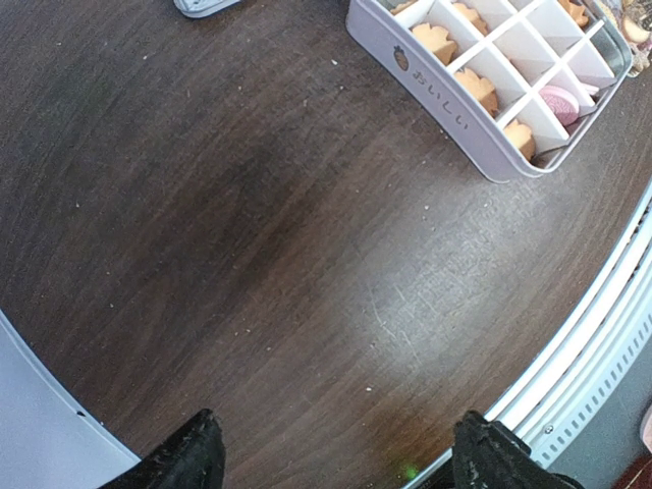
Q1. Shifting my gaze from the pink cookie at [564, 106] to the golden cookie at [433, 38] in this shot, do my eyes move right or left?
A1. Left.

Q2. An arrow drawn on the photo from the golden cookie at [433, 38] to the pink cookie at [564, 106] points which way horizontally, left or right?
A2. Right.

